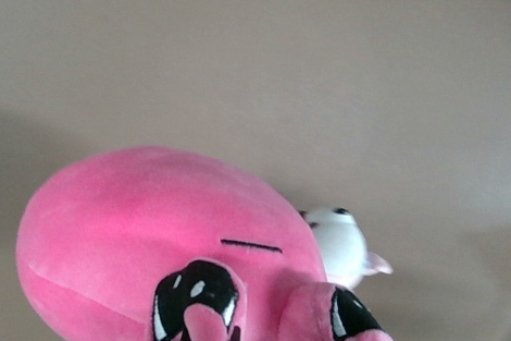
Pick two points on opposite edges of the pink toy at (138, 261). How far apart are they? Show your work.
True size ≈ 14.4 cm
Edge pixels: (18, 247), (333, 285)
Size in the image = √((333 - 18)² + (285 - 247)²) = 317 px
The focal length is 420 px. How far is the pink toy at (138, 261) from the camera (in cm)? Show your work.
Depth = focal length · true size / size in the image = 420 · 14.4 / 317 = 19.1 cm
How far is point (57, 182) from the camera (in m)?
0.207
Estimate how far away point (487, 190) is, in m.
0.771
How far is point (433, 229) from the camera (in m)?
0.753
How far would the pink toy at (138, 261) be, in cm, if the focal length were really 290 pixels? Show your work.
Depth = focal length · true size / size in the image = 290 · 14.4 / 317 = 13.2 cm
